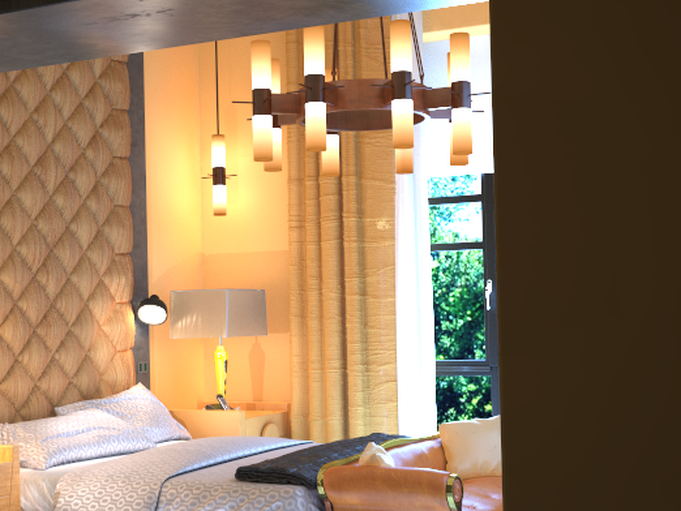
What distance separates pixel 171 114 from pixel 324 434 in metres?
2.34

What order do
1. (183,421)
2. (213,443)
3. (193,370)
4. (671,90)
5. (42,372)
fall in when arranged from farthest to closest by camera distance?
1. (193,370)
2. (183,421)
3. (42,372)
4. (213,443)
5. (671,90)

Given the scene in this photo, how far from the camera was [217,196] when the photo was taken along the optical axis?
25.0ft

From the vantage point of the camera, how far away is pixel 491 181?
728cm

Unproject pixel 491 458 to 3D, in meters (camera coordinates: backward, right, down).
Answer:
(-5.84, 0.77, 1.03)

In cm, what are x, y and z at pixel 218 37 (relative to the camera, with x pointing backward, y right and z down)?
(-355, -37, -67)

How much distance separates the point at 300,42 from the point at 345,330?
187 centimetres

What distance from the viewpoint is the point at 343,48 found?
23.9ft

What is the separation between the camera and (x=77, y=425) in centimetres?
606

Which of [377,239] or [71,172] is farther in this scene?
[377,239]

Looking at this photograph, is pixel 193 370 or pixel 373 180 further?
pixel 193 370

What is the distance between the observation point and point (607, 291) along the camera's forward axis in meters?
1.90

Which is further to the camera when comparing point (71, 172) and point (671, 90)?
point (71, 172)

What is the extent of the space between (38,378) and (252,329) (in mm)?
1486

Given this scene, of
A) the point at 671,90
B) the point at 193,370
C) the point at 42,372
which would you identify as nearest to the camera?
the point at 671,90

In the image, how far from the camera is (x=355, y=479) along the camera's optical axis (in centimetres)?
478

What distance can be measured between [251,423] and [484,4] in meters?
2.93

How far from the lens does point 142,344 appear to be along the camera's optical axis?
7.18 meters

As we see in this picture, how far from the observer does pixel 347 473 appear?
4.81 m

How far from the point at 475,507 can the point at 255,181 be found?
3324 mm

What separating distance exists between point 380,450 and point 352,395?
2.07 meters

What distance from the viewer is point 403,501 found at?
4.70 m

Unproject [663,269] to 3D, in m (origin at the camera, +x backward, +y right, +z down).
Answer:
(-1.87, 0.52, 0.02)
